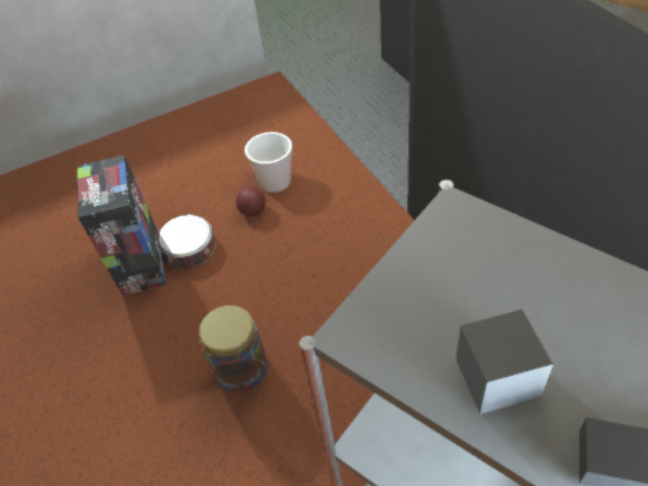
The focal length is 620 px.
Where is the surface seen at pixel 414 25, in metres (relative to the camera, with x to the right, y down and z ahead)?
(0.200, -0.479, 1.378)

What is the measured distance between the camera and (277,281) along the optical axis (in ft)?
3.048

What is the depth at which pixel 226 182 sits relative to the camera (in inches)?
42.58

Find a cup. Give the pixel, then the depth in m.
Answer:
[270, 150], 1.060 m

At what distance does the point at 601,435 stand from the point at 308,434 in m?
0.481

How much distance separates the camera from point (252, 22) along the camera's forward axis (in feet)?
4.314

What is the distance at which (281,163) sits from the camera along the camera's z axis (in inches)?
39.44

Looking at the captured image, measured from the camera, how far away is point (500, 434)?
0.361 meters

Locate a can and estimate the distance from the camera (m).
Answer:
[186, 241], 0.950 m

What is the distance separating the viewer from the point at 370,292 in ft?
1.432

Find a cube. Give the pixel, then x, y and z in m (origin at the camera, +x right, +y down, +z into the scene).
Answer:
(502, 361), at (0.101, 0.067, 0.348)

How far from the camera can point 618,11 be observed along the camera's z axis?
2.552 meters

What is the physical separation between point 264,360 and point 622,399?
0.512 metres

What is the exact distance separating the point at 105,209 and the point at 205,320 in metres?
0.200

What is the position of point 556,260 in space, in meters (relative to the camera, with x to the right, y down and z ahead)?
(0.165, 0.013, 0.440)

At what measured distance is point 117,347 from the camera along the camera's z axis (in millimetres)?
877
